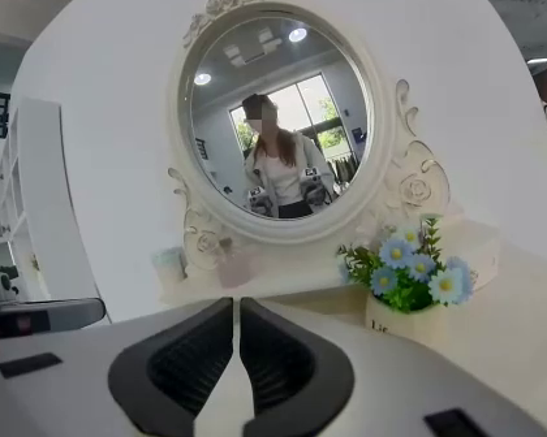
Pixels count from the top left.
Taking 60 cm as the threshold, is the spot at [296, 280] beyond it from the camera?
no
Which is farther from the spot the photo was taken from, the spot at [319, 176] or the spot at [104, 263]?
the spot at [104, 263]
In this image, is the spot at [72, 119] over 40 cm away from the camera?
yes
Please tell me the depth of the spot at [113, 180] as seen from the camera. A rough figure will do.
The spot at [113, 180] sits about 58 cm away.
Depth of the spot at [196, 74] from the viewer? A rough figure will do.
44 cm or so.
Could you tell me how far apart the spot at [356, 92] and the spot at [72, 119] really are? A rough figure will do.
I'd say 122 cm.
